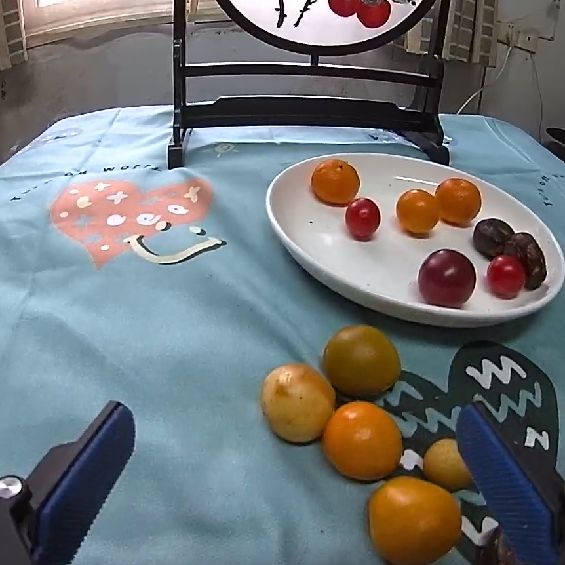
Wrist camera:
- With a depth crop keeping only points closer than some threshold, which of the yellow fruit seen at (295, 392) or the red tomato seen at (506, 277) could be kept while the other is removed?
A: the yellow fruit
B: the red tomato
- A
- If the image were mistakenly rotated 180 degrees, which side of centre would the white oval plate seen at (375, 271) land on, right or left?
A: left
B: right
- A
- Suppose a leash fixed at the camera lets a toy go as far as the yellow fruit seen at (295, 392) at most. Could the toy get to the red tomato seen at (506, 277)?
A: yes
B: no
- B
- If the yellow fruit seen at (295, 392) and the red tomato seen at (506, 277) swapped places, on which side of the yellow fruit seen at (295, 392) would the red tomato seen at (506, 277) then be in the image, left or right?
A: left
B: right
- A
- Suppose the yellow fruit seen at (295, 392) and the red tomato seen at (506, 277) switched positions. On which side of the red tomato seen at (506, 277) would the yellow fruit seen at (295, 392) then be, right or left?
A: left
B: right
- B
